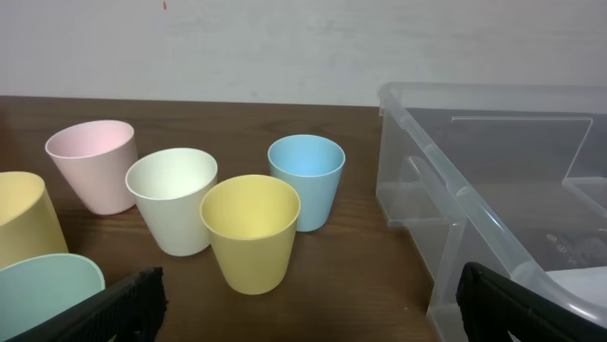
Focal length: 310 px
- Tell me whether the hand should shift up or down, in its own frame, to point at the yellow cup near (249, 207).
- down
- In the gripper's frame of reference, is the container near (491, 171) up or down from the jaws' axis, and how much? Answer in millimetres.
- down 108 millimetres
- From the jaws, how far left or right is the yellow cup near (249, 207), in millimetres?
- left 50 millimetres
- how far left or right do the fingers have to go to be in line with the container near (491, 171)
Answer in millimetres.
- right 250 millimetres
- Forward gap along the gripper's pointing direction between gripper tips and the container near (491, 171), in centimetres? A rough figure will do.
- about 30 centimetres
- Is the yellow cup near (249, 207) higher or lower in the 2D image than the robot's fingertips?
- higher
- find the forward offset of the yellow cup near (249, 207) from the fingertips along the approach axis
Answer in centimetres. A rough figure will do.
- about 17 centimetres
